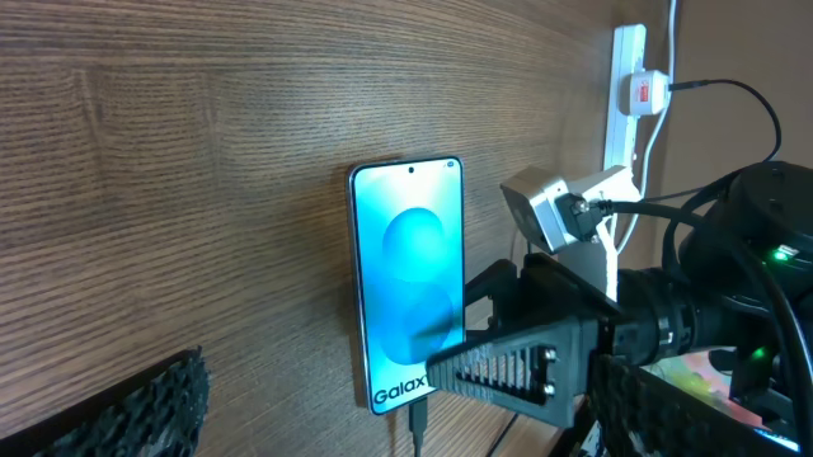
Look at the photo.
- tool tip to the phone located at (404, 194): 13 centimetres
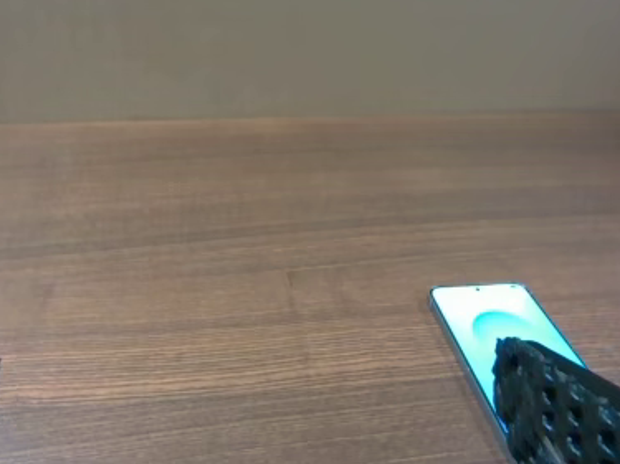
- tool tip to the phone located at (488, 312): 30 centimetres
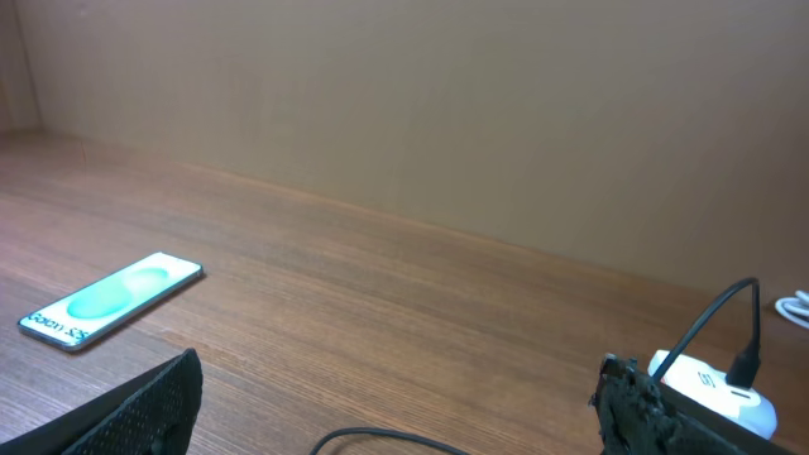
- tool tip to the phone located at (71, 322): 38 centimetres
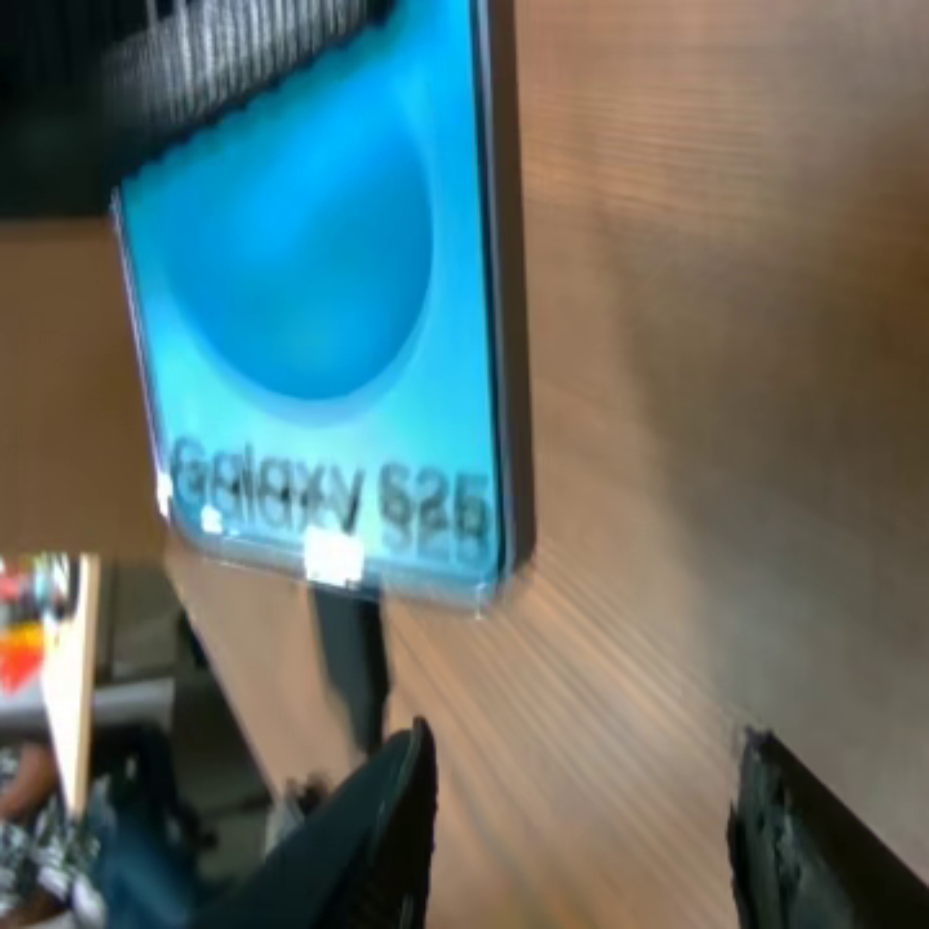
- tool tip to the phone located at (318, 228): 8 centimetres
